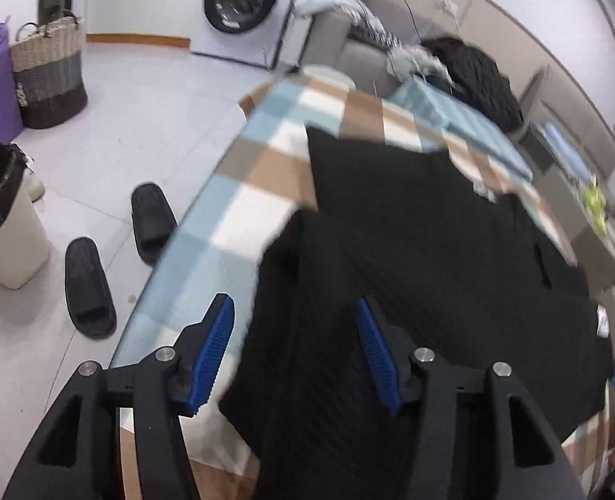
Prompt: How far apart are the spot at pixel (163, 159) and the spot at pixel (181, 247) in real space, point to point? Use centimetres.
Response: 97.6

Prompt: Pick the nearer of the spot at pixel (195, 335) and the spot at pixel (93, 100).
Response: spot at pixel (195, 335)

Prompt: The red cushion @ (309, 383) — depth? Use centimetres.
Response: No red cushion in this image

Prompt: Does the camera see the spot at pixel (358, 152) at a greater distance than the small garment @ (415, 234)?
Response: Yep

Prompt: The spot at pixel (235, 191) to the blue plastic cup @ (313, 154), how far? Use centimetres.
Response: No blue plastic cup in view

